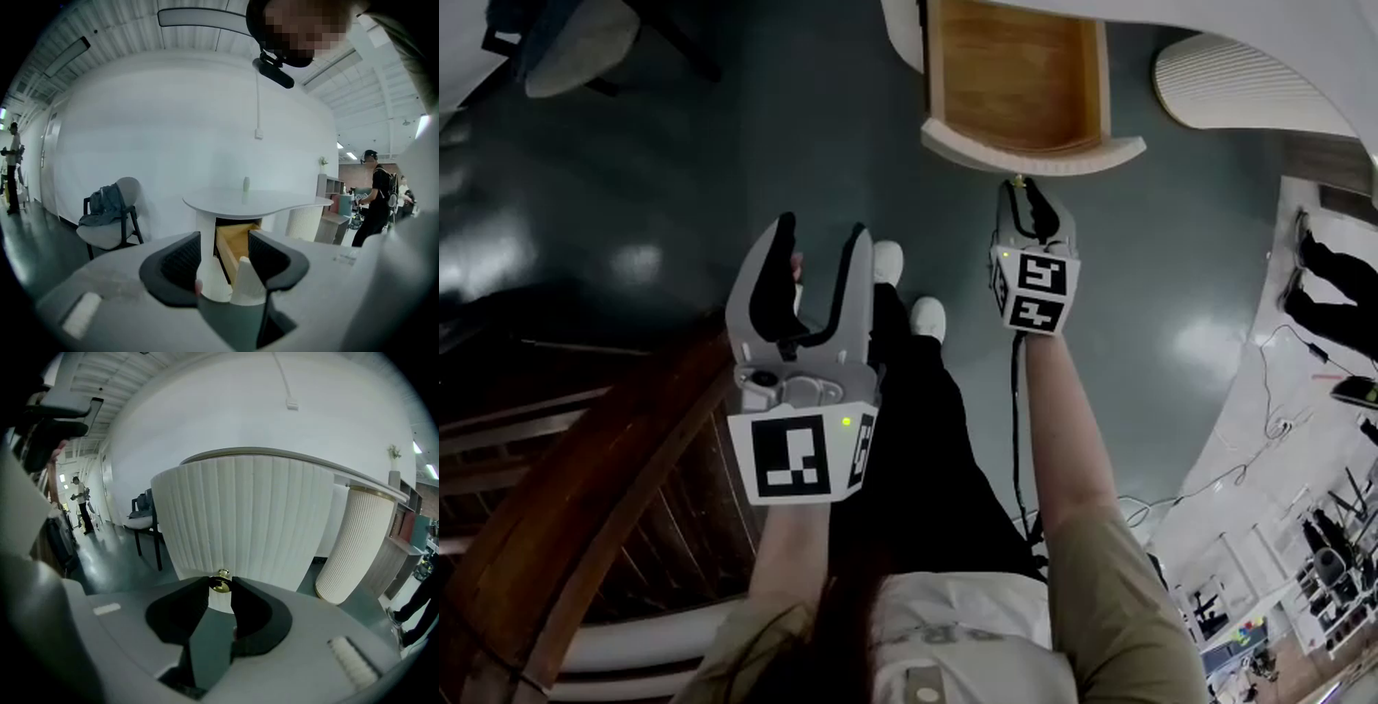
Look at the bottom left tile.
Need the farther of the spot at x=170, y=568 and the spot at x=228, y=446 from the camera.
The spot at x=170, y=568.

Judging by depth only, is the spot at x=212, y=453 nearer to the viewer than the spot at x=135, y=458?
Yes.

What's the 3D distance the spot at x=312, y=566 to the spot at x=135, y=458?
2.485 m.

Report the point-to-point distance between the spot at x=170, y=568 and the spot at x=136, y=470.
1.388 m.

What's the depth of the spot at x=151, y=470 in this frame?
1.011 m.

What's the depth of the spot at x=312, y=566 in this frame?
0.790 m.

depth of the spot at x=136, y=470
1.097 m.

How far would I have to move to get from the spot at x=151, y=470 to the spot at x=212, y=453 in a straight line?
1.254 m.

